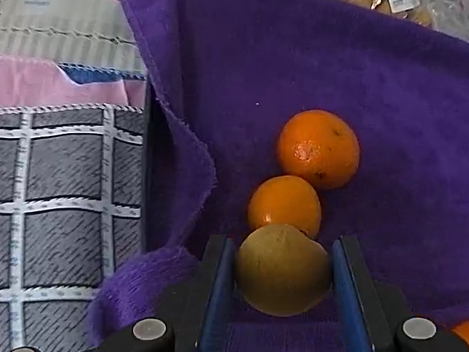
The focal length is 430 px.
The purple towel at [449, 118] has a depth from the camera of 30 centimeters.
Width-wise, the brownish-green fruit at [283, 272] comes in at 3 centimeters.
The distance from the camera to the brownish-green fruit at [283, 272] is 11 centimeters.
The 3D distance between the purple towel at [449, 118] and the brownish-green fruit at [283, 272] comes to 23 centimeters.
